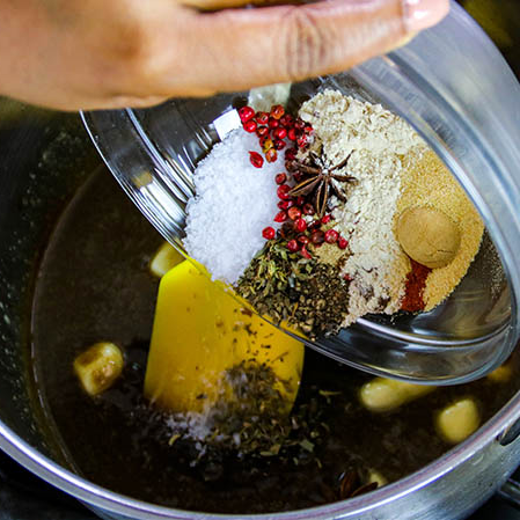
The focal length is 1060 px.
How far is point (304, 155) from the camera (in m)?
0.376
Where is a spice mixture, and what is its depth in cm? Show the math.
Pixel: (332, 214)
Edges: (198, 191), (481, 240)
Span in pixels = √((481 - 198)² + (240 - 191)²) = 287 px
True span ≈ 10.1 cm
Distance from the camera = focal length · true span / span in pixels = 1060 · 10.1 / 287 = 37.3 cm
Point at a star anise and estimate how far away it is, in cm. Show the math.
Pixel: (319, 180)
Edges: (286, 165), (345, 192)
Span in pixels = √((345 - 286)² + (192 - 165)²) = 65 px
True span ≈ 2.3 cm
Distance from the camera = focal length · true span / span in pixels = 1060 · 2.3 / 65 = 37.5 cm
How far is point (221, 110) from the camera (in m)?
0.408
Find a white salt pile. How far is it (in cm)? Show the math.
Pixel: (231, 206)
Edges: (217, 279), (246, 132)
Span in pixels = √((246 - 217)² + (279 - 132)²) = 150 px
True span ≈ 5.4 cm
Distance from the camera = focal length · true span / span in pixels = 1060 · 5.4 / 150 = 38.2 cm
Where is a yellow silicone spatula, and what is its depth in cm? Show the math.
Pixel: (210, 343)
Edges: (154, 326), (300, 372)
Span in pixels = √((300 - 154)² + (372 - 326)²) = 153 px
True span ≈ 5.7 cm
Distance from the camera = focal length · true span / span in pixels = 1060 · 5.7 / 153 = 39.5 cm
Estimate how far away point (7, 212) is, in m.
0.415
